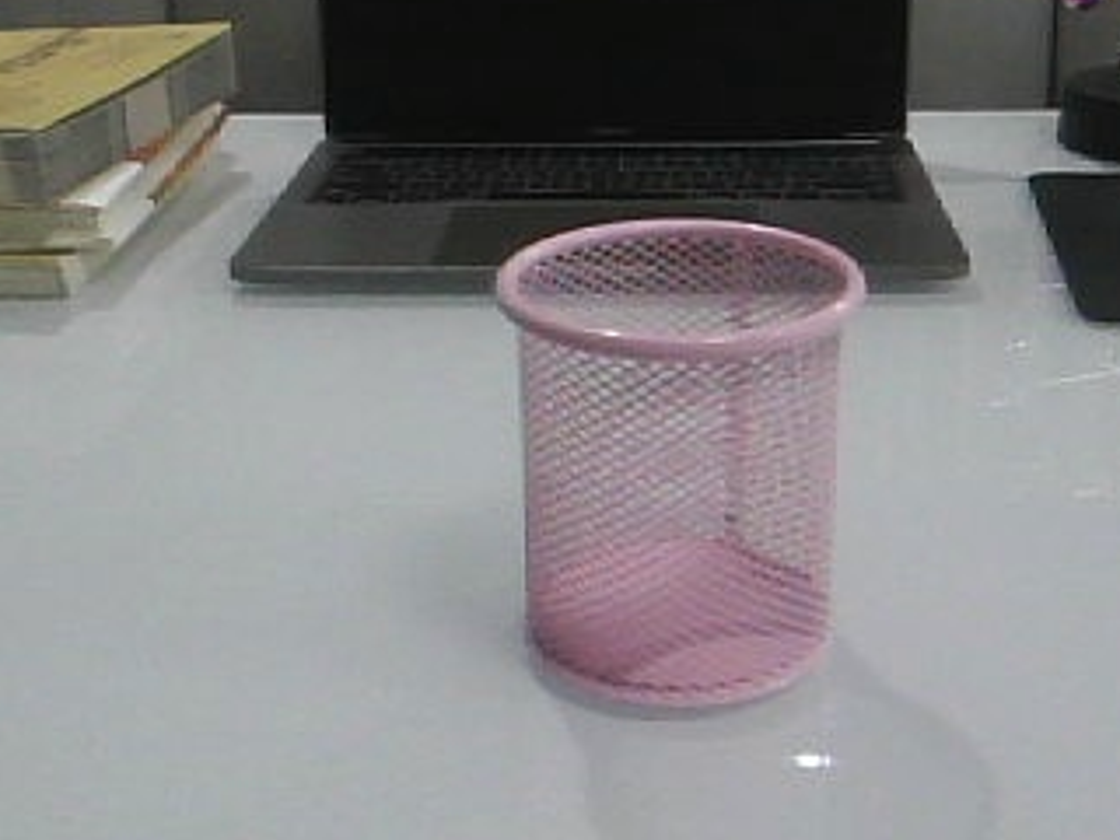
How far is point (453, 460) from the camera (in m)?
0.562
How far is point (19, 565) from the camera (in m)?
0.496
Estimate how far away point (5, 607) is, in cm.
47.5
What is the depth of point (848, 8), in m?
0.871
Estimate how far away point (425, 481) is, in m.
0.547
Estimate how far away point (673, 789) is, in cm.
39.8
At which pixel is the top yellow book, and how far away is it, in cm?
(5, 124), 69.6 cm
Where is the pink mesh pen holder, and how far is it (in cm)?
(684, 379), 38.5 cm
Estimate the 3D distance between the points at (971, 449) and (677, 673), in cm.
18.2
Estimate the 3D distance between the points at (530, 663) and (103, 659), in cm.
11.3
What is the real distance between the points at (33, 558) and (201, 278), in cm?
24.8
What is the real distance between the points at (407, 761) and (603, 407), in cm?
9.7
